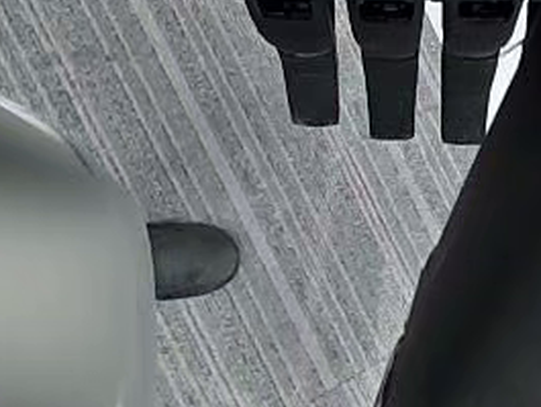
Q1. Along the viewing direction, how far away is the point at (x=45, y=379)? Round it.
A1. Roughly 0.15 metres

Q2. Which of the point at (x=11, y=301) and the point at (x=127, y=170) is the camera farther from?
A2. The point at (x=127, y=170)

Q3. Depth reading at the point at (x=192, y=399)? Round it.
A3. Roughly 0.62 metres

